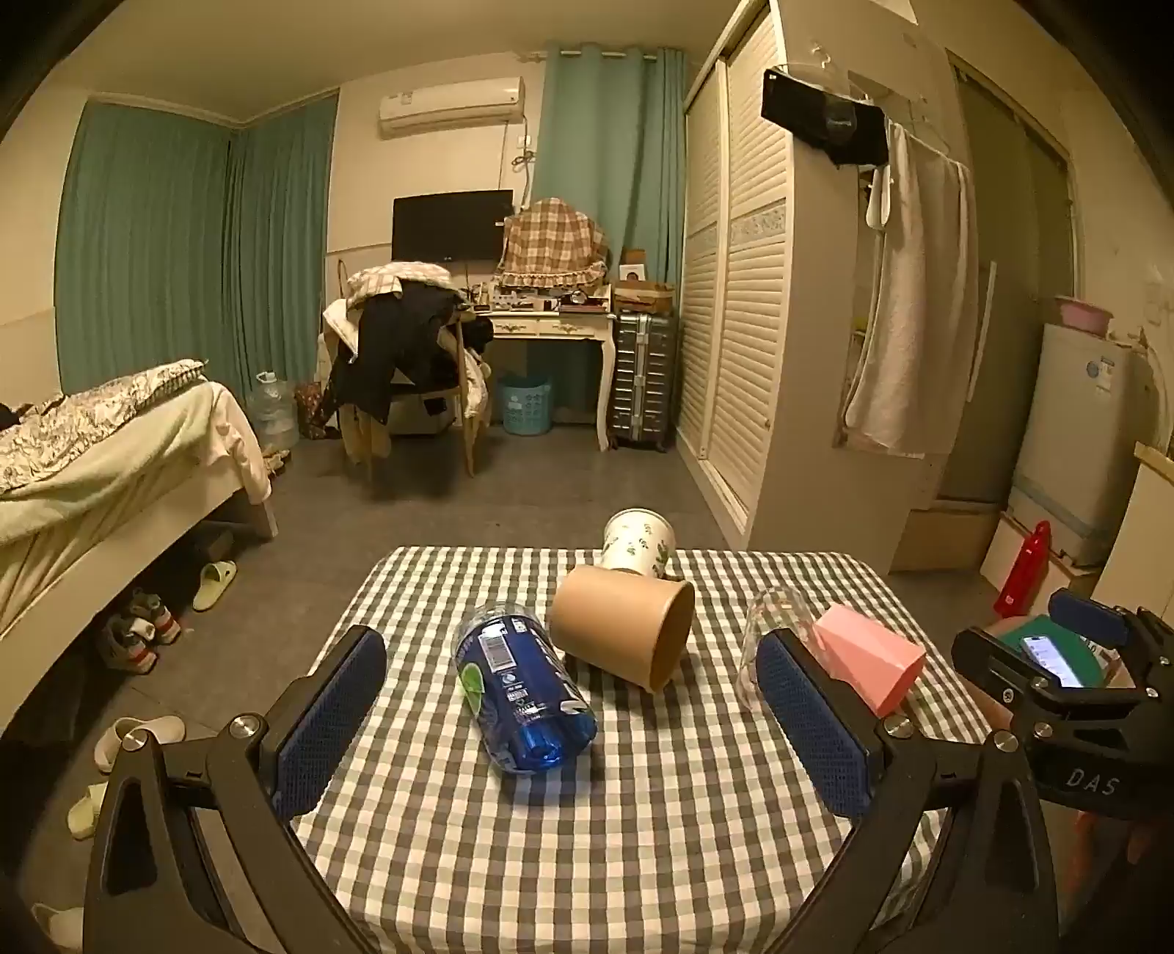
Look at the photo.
Prompt: Suppose the blue bottle at [527, 707] and the white floral cup at [637, 538] traded spots. Would the blue bottle at [527, 707] then be farther from the camera than the white floral cup at [637, 538]?
Response: Yes

Prompt: Discarding the one that sits higher in the picture, which of the blue bottle at [527, 707] or the white floral cup at [637, 538] is kept?
Response: The blue bottle

